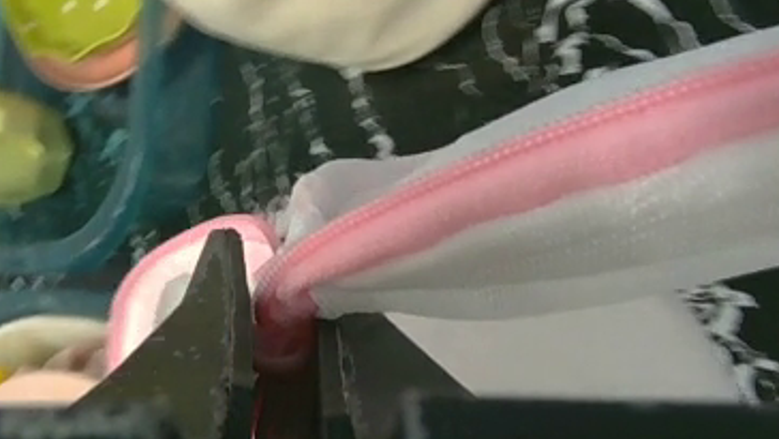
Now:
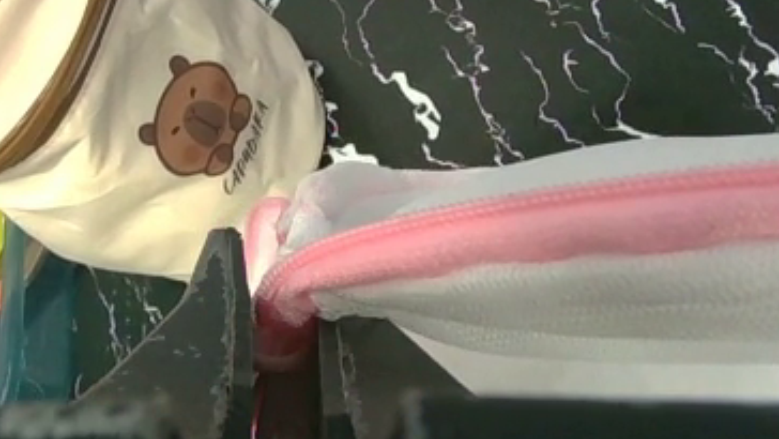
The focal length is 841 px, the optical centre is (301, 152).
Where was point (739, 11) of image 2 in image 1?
out of view
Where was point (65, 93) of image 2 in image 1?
out of view
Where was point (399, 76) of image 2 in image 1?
out of view
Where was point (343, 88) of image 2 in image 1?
out of view
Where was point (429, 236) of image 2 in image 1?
moved
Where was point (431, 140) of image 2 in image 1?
out of view
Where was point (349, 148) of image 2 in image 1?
out of view
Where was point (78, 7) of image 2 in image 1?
out of view
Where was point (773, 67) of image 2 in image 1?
out of view
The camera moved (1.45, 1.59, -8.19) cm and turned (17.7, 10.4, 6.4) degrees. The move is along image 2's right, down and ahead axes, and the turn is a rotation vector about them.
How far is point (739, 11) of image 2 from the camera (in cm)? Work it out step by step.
Same point in image 1: out of view, so can't triangulate
Estimated depth ≈ 42.3 cm
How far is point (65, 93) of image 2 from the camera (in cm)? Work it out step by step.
Same point in image 1: out of view, so can't triangulate
Estimated depth ≈ 37.8 cm
